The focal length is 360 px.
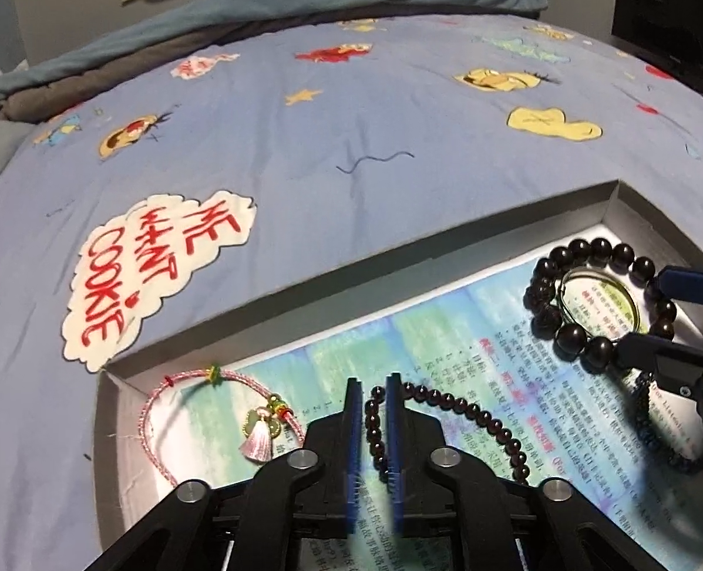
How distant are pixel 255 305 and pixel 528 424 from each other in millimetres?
119

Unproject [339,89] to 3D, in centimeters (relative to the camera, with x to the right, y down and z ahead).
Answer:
(-1.7, -22.9, 37.9)

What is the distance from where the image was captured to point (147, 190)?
0.278 meters

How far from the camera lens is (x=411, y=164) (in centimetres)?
24.9

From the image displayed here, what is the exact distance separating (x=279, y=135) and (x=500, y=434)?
29.8cm

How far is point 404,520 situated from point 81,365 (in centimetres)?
19.8

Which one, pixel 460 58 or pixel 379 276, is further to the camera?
pixel 460 58

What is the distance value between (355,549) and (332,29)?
892 millimetres

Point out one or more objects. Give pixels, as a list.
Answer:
- dark garnet strand (468, 416)

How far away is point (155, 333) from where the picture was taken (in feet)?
0.573

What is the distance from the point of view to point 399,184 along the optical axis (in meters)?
0.234

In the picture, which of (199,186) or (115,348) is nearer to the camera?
(115,348)

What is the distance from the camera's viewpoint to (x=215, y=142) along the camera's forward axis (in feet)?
1.052

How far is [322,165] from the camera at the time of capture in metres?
0.263

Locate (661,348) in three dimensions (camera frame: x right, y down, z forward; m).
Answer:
(0.117, 0.023, 0.099)

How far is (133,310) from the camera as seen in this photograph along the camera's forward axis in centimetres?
18.7

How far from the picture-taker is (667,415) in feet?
0.355
